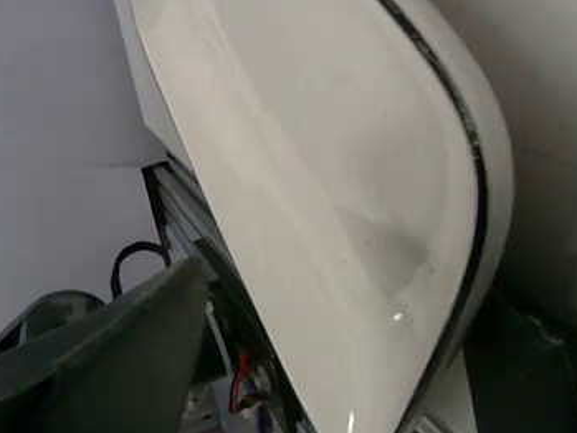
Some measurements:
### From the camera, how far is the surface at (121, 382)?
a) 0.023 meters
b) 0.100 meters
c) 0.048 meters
b

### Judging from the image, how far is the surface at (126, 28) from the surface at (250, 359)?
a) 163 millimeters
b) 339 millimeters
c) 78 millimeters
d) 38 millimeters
b

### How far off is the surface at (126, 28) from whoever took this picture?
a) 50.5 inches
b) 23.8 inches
b

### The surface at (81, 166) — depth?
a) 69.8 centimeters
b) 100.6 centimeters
a

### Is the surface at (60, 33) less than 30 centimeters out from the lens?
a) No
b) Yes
a

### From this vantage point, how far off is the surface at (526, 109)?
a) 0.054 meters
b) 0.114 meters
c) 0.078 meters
b

